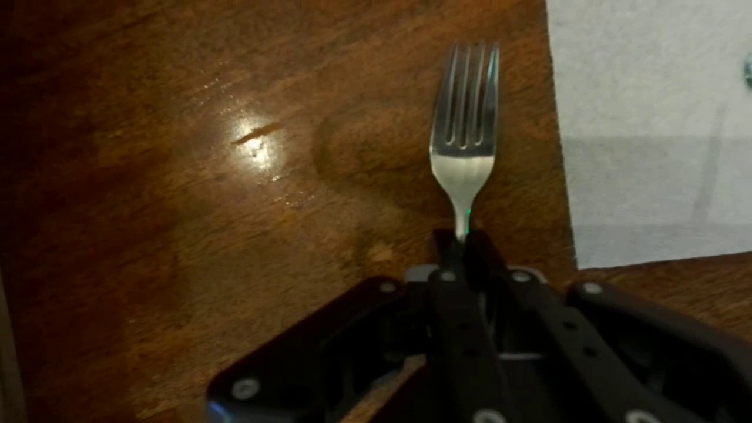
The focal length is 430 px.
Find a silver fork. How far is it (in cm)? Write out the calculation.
Location: (463, 133)
Endpoints: (455, 232), (472, 48)
Size in the image = √((472 - 455)² + (232 - 48)²) = 185 px
Actual size ≈ 7.0 cm
Depth = focal length × actual size / size in the image = 430 × 7.0 / 185 = 16.3 cm
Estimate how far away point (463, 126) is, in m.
0.161
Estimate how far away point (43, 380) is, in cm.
18.8
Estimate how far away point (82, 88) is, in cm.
17.6
